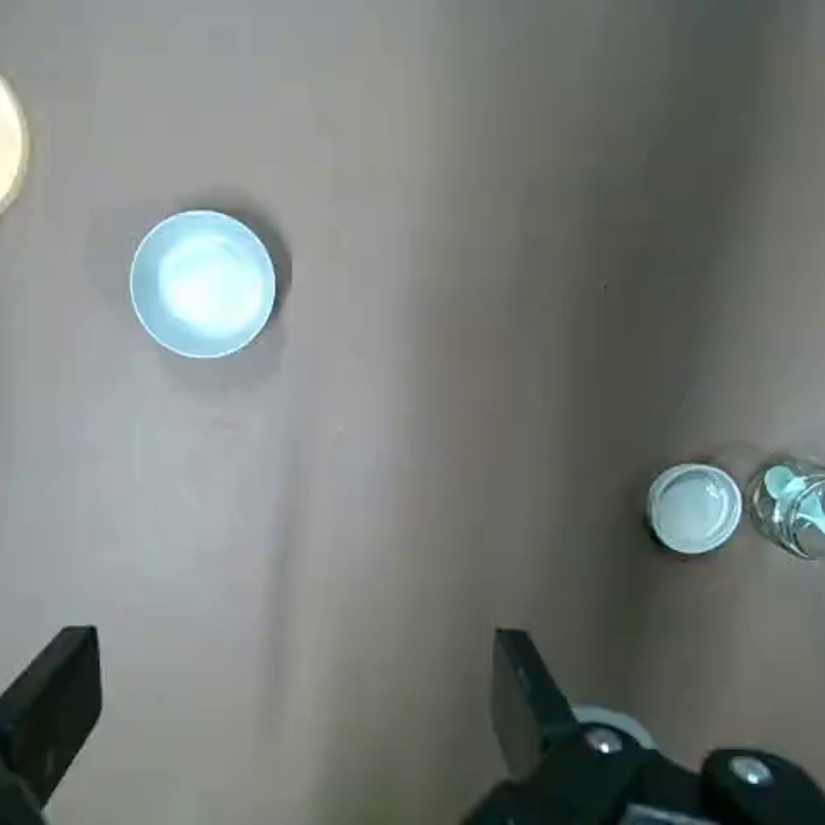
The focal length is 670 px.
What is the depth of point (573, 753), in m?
0.092
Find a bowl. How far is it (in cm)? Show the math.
Position in the image: (201, 267)
Edges: (203, 210), (203, 358)
Size in pixels = 358 - 210 = 148 px
True size: about 12.3 cm
Depth = focal length * true size / size in pixels = 670 * 12.3 / 148 = 55.7 cm
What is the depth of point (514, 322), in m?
0.604
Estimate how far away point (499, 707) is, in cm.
13.2
